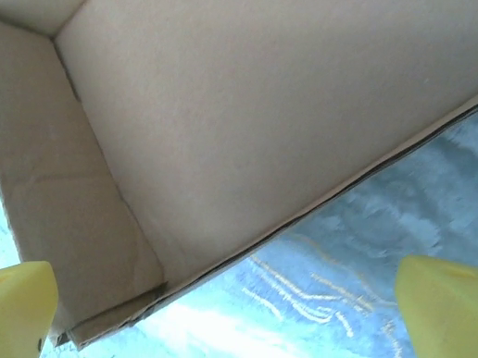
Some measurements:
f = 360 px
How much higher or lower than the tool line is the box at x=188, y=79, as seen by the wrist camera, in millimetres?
26 mm up.
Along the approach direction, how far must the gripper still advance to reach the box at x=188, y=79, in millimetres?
92 mm.
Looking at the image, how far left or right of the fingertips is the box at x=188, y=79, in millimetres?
16 mm to the left.
